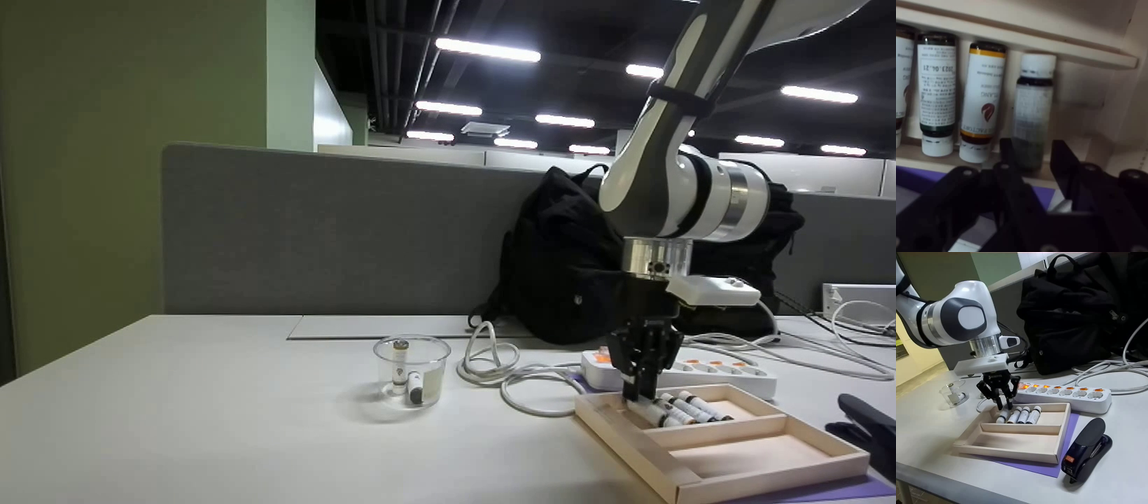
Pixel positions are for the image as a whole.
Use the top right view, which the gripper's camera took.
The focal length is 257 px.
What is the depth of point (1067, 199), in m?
0.143
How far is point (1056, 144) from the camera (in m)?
0.161
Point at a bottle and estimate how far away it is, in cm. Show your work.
Location: (1033, 101)
Opposite edges: (1013, 110), (1050, 114)
Size in the image = sqrt((1050 - 1013)**2 + (114 - 110)**2) = 37 px
Physical size ~ 2.4 cm
Distance = focal length * physical size / size in the image = 257 * 2.4 / 37 = 16.7 cm
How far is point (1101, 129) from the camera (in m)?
0.191
